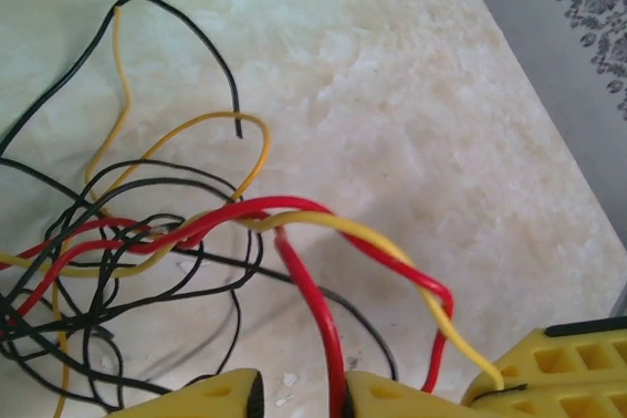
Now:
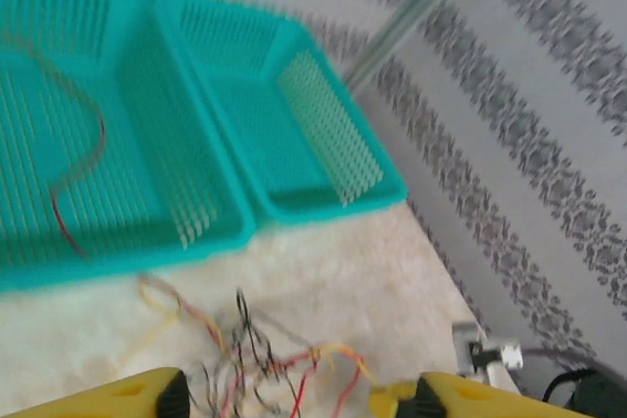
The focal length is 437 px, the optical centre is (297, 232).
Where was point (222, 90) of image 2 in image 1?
out of view
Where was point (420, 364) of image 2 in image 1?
[497, 217]
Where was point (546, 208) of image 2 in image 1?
out of view
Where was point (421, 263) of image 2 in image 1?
[487, 56]
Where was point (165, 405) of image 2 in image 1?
on the gripper
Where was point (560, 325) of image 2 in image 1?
out of view
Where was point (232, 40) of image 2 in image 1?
out of view
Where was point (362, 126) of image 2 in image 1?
out of view
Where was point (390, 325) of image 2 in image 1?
[448, 153]
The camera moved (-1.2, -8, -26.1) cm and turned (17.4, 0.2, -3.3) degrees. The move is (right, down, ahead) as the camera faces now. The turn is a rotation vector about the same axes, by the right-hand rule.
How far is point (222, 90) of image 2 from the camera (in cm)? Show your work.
Match in image 1: out of view, so can't triangulate
Depth by eye ≈ 65.8 cm
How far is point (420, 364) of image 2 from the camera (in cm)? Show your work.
Match in image 1: (497, 217)
Lens distortion: small
Corrected for the turn = (497, 217) rotated by (-17.4, -0.2, 3.3) degrees = (500, 365)
Parallax in x = 500 − 420 = 80 px
Pixels from centre = 500 − 297 = 203 px
Depth = (focal length × move right − pixels from centre × move ahead) / parallax = (437 × (-1.2) − 203 × (-26.1)) / 80 = (-524.4 − (-5298.3)) / 80 = 4773.9 / 80 = 59.7 cm
